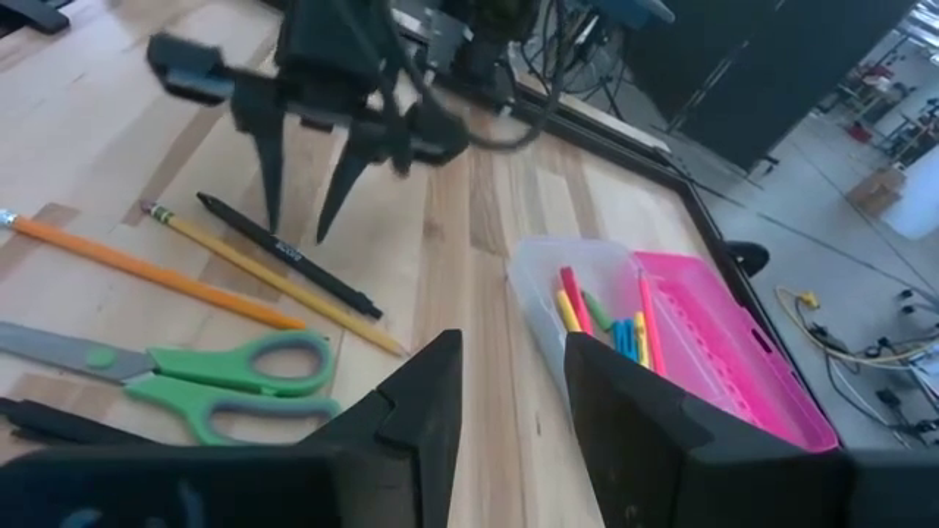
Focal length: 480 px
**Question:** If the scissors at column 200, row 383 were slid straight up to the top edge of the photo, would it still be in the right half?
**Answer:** No

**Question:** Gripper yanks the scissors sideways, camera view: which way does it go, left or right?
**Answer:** Right

